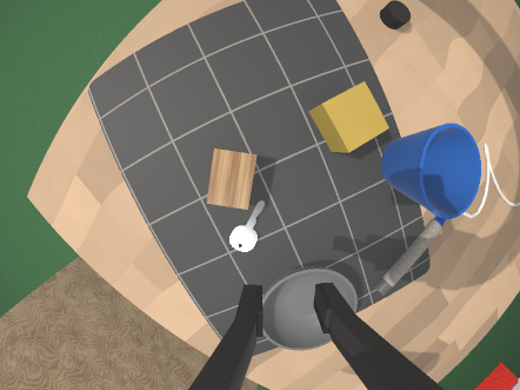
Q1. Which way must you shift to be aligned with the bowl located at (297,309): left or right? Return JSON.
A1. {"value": "right"}

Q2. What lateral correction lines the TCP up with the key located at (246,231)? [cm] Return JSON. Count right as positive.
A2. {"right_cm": -2.4}

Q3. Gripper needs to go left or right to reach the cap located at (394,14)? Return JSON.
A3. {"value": "right"}

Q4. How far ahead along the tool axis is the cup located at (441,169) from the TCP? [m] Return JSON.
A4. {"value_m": 0.099}

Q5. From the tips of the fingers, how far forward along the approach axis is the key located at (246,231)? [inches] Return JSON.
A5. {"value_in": 4.8}

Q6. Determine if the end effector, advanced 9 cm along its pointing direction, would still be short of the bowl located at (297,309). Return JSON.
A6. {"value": true}

